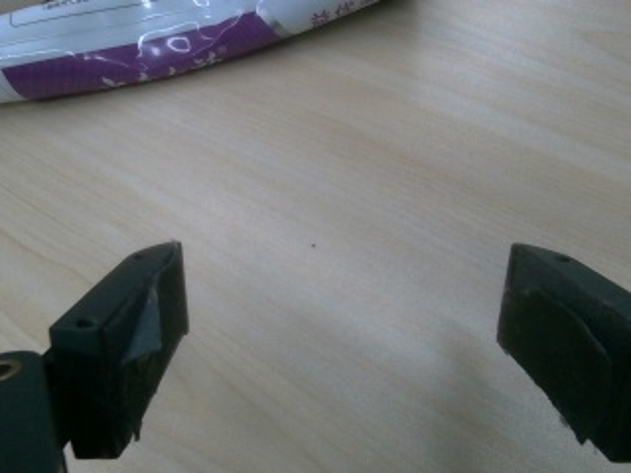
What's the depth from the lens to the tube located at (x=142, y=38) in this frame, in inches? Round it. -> 6
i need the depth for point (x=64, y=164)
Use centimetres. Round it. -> 16
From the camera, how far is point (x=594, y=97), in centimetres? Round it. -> 16
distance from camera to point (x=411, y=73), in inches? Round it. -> 7
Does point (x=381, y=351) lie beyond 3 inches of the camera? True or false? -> true
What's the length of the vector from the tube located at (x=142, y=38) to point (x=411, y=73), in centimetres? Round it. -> 10
